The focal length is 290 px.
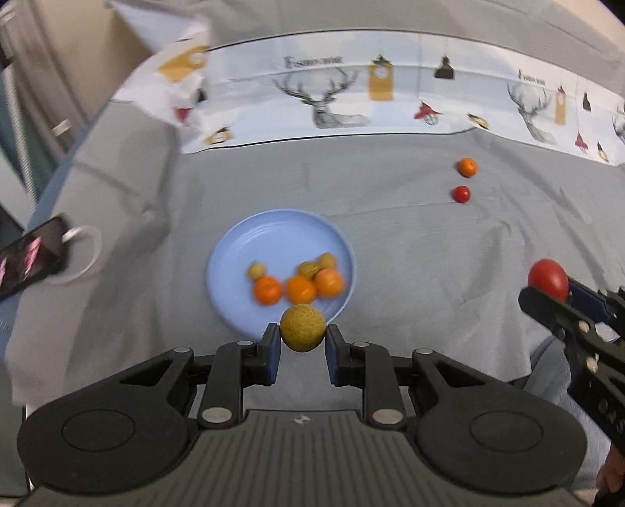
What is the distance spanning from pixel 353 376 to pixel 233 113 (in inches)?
25.97

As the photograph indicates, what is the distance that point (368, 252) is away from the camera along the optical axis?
0.42 metres

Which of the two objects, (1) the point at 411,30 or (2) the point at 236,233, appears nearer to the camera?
(2) the point at 236,233

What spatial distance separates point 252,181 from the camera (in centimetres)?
49.8

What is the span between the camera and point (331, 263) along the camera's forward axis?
384 millimetres

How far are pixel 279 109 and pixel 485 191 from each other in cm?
47.5

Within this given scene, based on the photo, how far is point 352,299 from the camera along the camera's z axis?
38.0 cm

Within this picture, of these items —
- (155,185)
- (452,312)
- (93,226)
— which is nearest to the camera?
(93,226)

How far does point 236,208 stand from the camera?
0.47m

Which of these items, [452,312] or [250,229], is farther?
[250,229]

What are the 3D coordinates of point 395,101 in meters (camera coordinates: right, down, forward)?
(0.218, -0.381, 0.601)

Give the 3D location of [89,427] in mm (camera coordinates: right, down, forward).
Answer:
(-49, 38, 44)

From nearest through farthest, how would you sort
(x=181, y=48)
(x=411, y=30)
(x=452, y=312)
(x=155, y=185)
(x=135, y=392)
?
(x=135, y=392), (x=452, y=312), (x=155, y=185), (x=181, y=48), (x=411, y=30)

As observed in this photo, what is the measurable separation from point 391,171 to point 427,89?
30.5 centimetres

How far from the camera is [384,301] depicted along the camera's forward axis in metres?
0.38

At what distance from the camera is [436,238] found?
0.42 meters

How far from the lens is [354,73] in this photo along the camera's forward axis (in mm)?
561

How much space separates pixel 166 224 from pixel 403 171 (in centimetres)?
42.4

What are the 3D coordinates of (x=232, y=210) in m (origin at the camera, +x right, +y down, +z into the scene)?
(-0.120, -0.082, 0.467)

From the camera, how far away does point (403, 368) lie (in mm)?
92

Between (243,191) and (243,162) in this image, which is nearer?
(243,191)

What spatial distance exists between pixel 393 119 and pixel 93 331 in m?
0.67

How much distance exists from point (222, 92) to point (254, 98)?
0.255 feet
